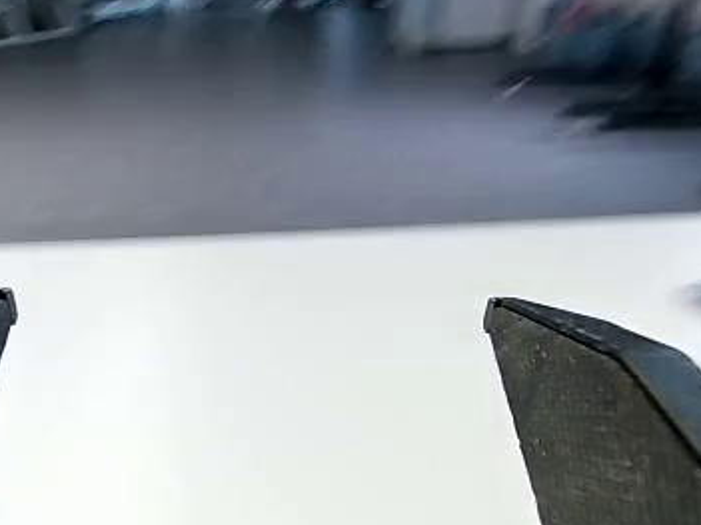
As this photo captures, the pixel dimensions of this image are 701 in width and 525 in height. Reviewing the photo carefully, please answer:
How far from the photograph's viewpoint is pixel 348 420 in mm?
309

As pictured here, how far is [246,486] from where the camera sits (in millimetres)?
268

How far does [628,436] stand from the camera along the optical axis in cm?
6.9

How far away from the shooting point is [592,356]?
76 mm

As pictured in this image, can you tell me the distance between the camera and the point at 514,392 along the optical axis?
9.5 cm

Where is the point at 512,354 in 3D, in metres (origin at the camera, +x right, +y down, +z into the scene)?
(0.024, 0.014, 0.096)

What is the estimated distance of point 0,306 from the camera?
0.089 m

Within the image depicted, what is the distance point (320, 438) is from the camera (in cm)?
29.6

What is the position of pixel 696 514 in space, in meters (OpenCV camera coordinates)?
(0.031, 0.023, 0.060)

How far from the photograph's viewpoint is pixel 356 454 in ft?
0.952

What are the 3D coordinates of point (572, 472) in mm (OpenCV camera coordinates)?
(27, 26, 79)

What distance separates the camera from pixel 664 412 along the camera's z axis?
2.57 inches
